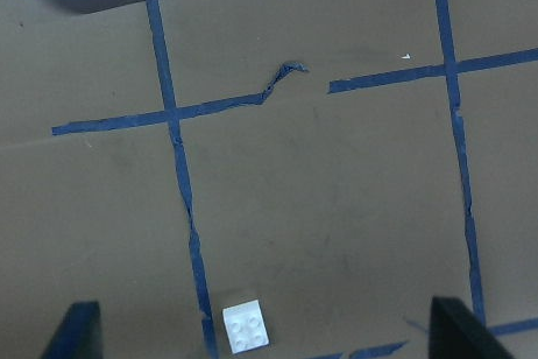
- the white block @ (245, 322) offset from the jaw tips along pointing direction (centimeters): 28.1
